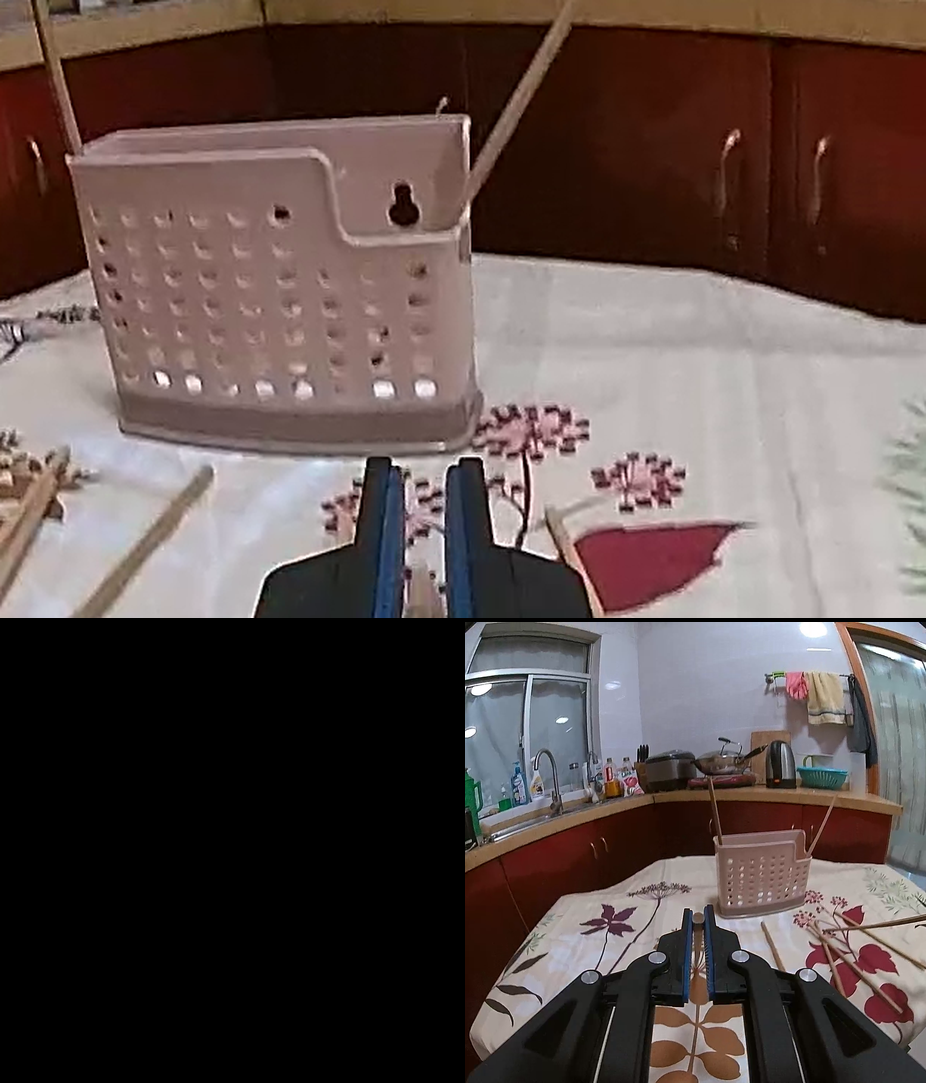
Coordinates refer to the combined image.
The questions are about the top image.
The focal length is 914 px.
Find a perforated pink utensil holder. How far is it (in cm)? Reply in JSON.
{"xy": [278, 300], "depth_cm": 40.8}
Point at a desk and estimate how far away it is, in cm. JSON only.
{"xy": [868, 492], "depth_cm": 35.7}
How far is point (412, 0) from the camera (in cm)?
98.5
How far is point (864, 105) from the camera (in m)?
0.657
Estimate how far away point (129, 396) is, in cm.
45.3
